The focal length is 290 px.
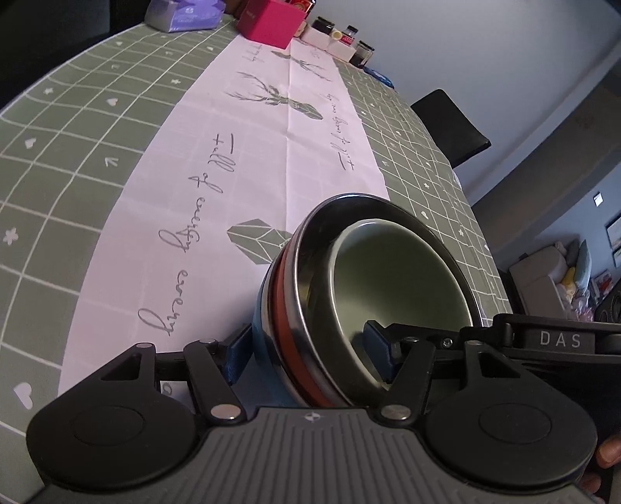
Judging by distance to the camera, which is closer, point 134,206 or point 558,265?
point 134,206

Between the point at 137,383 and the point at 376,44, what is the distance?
1209 millimetres

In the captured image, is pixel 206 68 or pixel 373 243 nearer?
pixel 373 243

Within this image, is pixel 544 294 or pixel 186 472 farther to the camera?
pixel 544 294

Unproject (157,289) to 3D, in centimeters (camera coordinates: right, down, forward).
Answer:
(-9.8, 2.0, 16.7)

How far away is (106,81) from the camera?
0.786ft

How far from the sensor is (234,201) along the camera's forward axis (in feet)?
0.792

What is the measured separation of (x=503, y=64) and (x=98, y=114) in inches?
57.11

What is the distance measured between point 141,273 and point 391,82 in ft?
3.671

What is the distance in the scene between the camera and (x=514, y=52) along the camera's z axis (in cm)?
79.6

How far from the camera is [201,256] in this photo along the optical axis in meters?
0.196

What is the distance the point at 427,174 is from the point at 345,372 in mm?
525

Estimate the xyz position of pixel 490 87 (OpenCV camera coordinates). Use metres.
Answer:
(0.821, -0.790, 0.968)

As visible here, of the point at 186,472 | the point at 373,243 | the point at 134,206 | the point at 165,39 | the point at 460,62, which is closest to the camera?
the point at 186,472

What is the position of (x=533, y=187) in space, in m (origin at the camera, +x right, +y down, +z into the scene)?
(1.977, -0.639, 1.967)

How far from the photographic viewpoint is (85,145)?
0.186m

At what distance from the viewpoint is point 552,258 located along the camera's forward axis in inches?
75.40

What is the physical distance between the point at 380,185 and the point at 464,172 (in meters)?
1.300

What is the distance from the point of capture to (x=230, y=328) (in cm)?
17.9

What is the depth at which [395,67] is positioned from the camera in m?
0.945

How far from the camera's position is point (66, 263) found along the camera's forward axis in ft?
0.453

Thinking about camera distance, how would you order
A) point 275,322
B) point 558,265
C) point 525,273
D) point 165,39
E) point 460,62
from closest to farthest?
1. point 275,322
2. point 165,39
3. point 460,62
4. point 558,265
5. point 525,273

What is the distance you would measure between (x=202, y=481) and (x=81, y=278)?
165 millimetres
